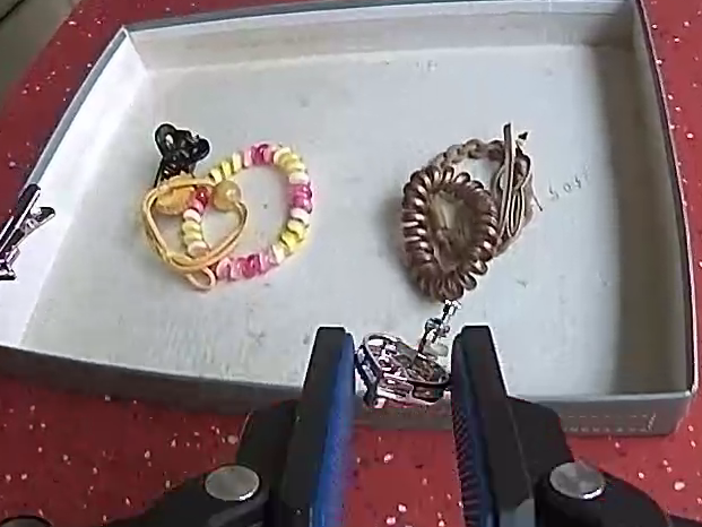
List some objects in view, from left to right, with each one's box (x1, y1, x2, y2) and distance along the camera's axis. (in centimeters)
- black hair clip: [154, 123, 210, 187]; 31.5 cm
- colorful bead bracelet: [182, 142, 313, 282]; 28.8 cm
- silver heart pendant: [356, 334, 448, 407]; 13.0 cm
- brown spiral hair tie: [400, 124, 536, 303]; 27.5 cm

